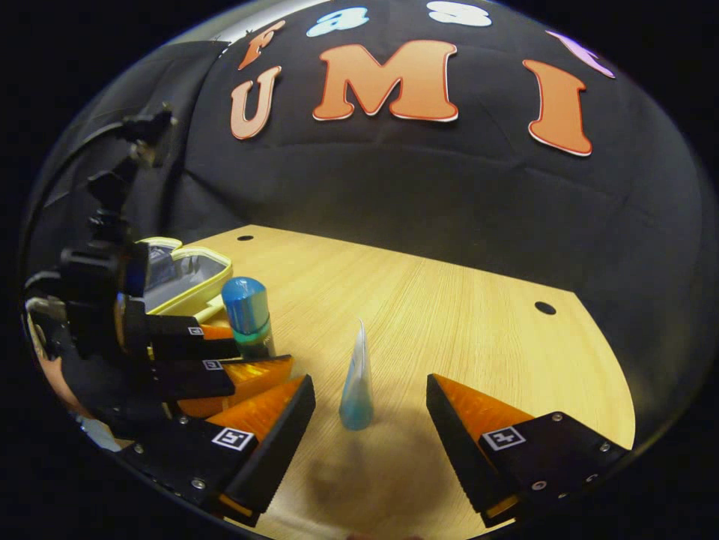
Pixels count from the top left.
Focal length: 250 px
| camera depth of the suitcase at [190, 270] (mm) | 433 |
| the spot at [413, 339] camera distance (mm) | 321 |
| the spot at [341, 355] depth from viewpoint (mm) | 290 |
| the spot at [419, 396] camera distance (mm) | 228 |
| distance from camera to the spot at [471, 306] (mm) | 400 |
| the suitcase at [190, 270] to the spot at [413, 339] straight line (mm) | 473 |
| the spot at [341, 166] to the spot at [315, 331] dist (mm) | 469 |
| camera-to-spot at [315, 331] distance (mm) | 330 |
